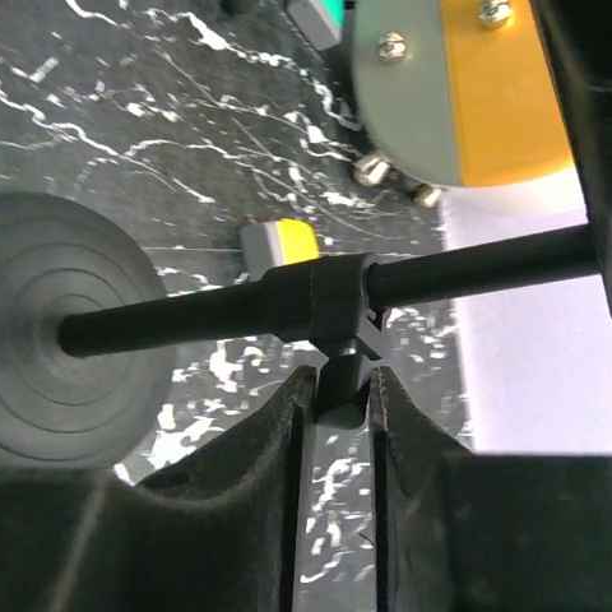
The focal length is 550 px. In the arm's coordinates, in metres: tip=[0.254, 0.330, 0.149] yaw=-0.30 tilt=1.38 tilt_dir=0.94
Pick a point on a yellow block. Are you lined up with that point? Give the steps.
Yellow block: at (514, 149)
Where the gripper would land if it went straight down: (55, 411)
Gap right in the picture ≈ 0.207 m
Gap up in the picture ≈ 0.193 m
Picture right, in the arm's axes = (cos(yaw), sin(yaw)) = (cos(-0.30), sin(-0.30)) = (0.955, -0.296)
Picture up, in the arm's axes = (-sin(yaw), cos(yaw)) = (0.296, 0.955)
Move = gap right × picture right + gap up × picture up = 0.207 × (0.955, -0.296) + 0.193 × (0.296, 0.955) = (0.255, 0.123) m
New position = tip + move = (0.254, 0.330) + (0.255, 0.123) = (0.509, 0.453) m
Distance to move = √(0.255² + 0.123²) = 0.283 m
Lined up (within 0.02 m)? 0.283 ≥ 0.02, so no
